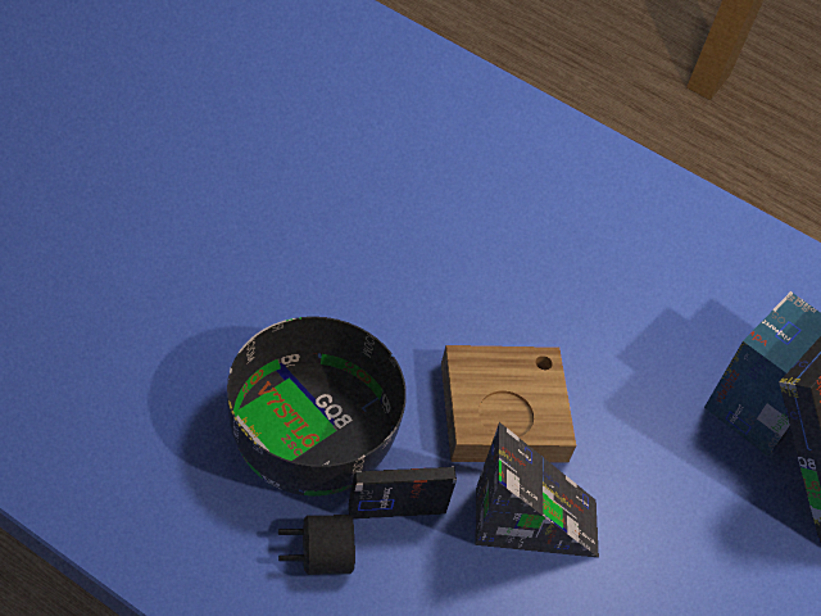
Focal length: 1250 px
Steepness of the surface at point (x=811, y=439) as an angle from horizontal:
90°
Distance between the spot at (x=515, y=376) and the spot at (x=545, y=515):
12.9 cm
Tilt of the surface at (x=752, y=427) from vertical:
0°
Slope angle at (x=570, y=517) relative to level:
45°
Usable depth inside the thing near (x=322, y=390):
4.9 cm
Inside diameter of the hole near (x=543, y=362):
1.3 cm
